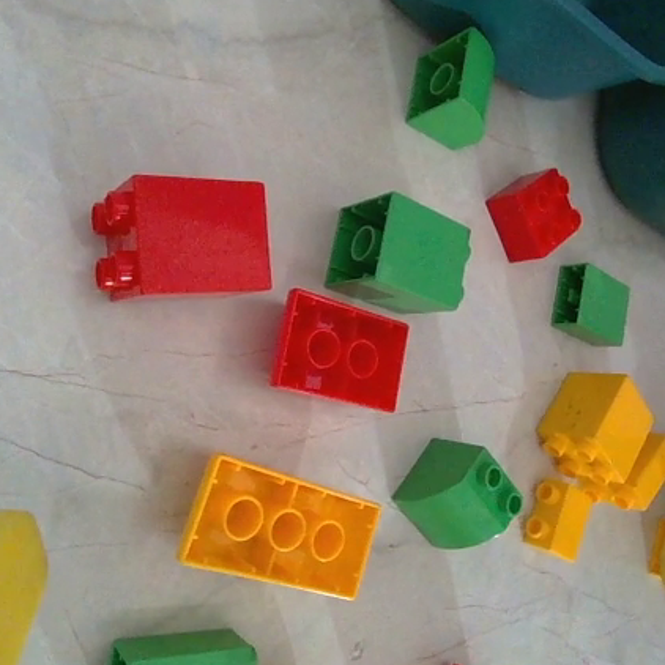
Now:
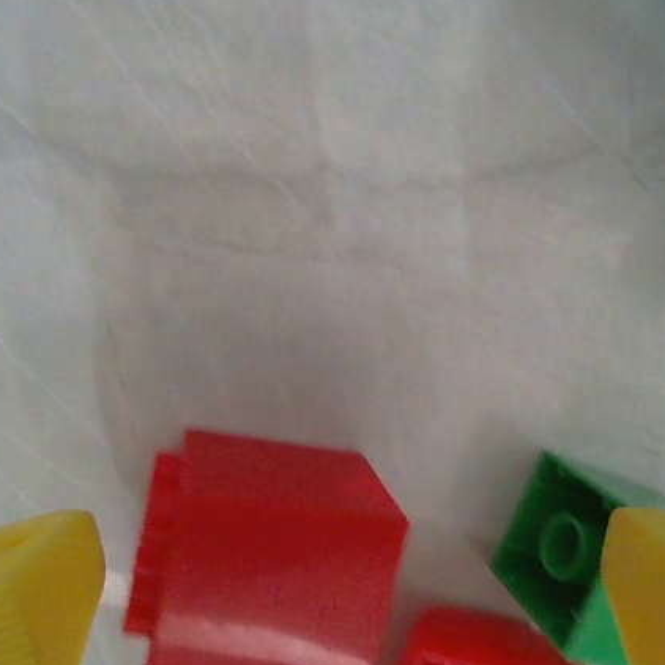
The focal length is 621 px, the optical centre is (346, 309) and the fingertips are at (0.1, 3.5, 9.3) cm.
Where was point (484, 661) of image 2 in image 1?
[334, 302]
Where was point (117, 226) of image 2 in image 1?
[60, 47]
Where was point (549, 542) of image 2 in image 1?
[355, 245]
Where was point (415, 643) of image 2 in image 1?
[292, 294]
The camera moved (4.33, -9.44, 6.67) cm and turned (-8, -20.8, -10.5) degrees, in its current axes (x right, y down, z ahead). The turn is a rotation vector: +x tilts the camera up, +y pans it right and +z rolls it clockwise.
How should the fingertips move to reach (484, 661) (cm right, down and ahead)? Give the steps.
Same point in image 1: (334, 302)
Lens distortion: small
Corrected for the turn = (334, 302) rotated by (8, 20.8, 10.5) degrees = (579, 231)
Shift in y = 231 - 661 = -430 px
Pixels from centre = 231 - 309 = -78 px
Depth = (focal length * move down - pixels from centre * move ahead) / shift = (621 * (-9.44) - (-78) * 6.67) / (-430) = (-5862.24 - (-520.26)) / (-430) = -5341.98 / (-430) = 12.4 cm
Right of the camera = (x - centre x) * depth / focal length = (484 - 346) * 12.4 / 621 = 2.8 cm
Down from the camera = (y - centre y) * depth / focal length = (661 - 309) * 12.4 / 621 = 7.0 cm
Offset = (right, down, depth) - fingertips = (2.8, 7.0, 12.4) - (0.1, 3.5, 9.3) = (2.7, 3.5, 3.1) cm
Between the fingers? no
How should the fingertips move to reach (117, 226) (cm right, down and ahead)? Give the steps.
Same point in image 1: (60, 47)
Lens distortion: small
Corrected for the turn = (60, 47) rotated by (8, 20.8, 10.5) degrees = (350, -64)
Shift in y = -64 - 226 = -290 px
Pixels from centre = -64 - 309 = -373 px
Depth = (focal length * move down - pixels from centre * move ahead) / shift = (621 * (-9.44) - (-373) * 6.67) / (-290) = (-5862.24 - (-2487.91)) / (-290) = -3374.33 / (-290) = 11.6 cm
Right of the camera = (x - centre x) * depth / focal length = (117 - 346) * 11.6 / 621 = -4.3 cm
Down from the camera = (y - centre y) * depth / focal length = (226 - 309) * 11.6 / 621 = -1.6 cm
Offset = (right, down, depth) - fingertips = (-4.3, -1.6, 11.6) - (0.1, 3.5, 9.3) = (-4.4, -5.1, 2.3) cm
Between the fingers? no
